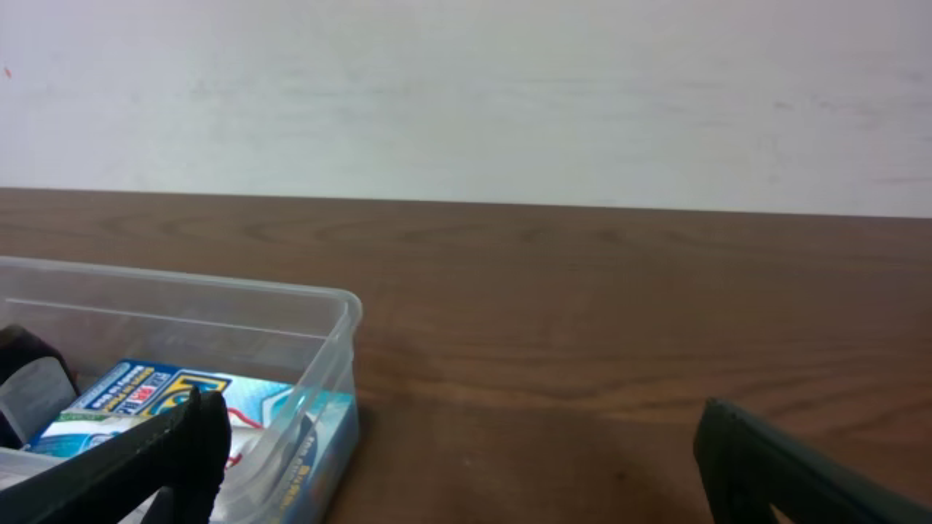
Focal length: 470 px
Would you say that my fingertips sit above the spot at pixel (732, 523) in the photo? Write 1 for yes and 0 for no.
1.
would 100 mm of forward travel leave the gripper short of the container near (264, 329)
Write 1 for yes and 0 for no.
1
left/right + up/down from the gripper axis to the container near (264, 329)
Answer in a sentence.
Go 126 mm to the left and 93 mm down.
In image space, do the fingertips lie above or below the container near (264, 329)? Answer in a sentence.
The fingertips appear below the container near (264, 329) in the photo.
